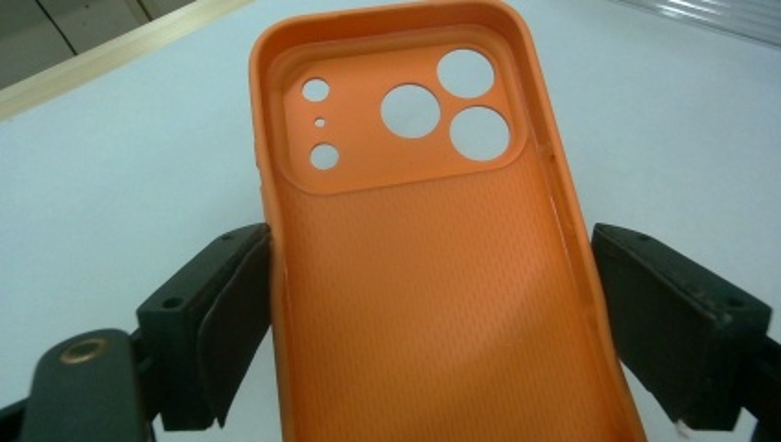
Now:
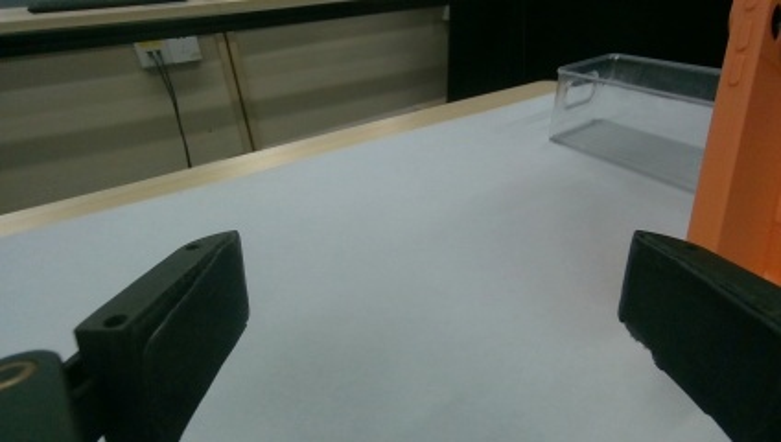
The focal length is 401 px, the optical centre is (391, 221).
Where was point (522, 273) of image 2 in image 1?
hidden
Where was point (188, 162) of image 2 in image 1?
[72, 50]
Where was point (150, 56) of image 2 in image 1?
out of view
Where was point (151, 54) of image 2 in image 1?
out of view
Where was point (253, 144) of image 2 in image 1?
[147, 13]
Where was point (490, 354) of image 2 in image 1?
hidden
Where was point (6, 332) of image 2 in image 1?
out of view
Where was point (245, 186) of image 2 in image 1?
[97, 98]
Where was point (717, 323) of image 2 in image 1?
on the gripper
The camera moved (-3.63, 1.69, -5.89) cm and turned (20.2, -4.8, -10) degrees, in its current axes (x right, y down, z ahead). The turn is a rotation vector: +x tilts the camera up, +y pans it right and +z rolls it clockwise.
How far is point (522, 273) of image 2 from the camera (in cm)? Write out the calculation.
Match in image 1: hidden, so can't triangulate
Depth by eye ≈ 25.8 cm
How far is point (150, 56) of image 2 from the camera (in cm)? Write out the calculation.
Match in image 1: out of view, so can't triangulate
Depth by eye ≈ 116.4 cm
